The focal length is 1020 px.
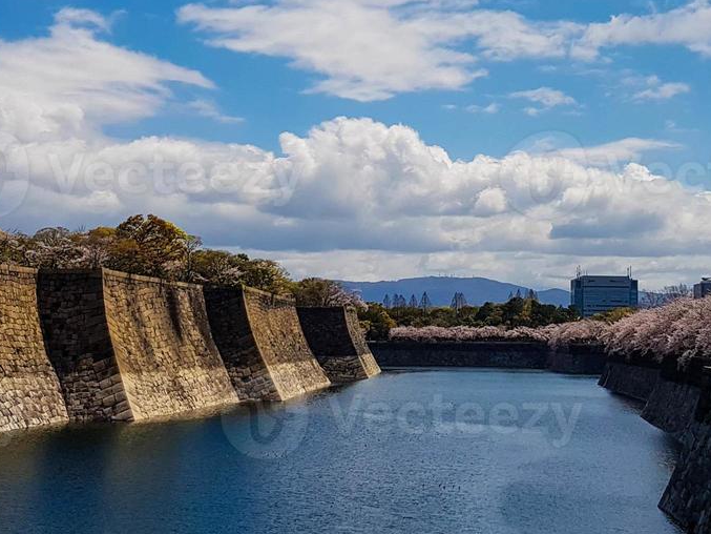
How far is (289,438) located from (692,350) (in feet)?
61.8

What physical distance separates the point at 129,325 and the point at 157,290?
237 inches

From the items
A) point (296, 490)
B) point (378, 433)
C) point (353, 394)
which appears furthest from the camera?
point (353, 394)

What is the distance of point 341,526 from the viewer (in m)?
26.5

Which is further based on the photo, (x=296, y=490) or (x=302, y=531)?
(x=296, y=490)

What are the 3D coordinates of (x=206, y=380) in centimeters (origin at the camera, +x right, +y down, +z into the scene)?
(-851, 653, 6197)

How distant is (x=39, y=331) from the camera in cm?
4945

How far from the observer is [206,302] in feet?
223

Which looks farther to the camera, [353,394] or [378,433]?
[353,394]

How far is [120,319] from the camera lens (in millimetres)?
51947

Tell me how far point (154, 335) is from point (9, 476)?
2484cm

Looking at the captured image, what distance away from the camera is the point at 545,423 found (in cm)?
5230

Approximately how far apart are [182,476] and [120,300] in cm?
2053

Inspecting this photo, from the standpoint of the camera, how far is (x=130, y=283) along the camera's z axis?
180ft

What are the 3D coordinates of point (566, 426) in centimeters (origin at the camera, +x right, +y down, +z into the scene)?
(1058, 791, 5053)

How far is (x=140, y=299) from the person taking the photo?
183 feet

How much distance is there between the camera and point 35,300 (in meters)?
49.8

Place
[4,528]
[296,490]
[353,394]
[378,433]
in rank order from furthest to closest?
[353,394] → [378,433] → [296,490] → [4,528]

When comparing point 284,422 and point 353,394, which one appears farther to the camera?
point 353,394

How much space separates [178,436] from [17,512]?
57.6ft

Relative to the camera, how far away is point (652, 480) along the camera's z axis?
32.8 m

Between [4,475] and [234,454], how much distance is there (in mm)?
9250

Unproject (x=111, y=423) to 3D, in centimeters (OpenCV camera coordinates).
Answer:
(-1071, 691, 4804)
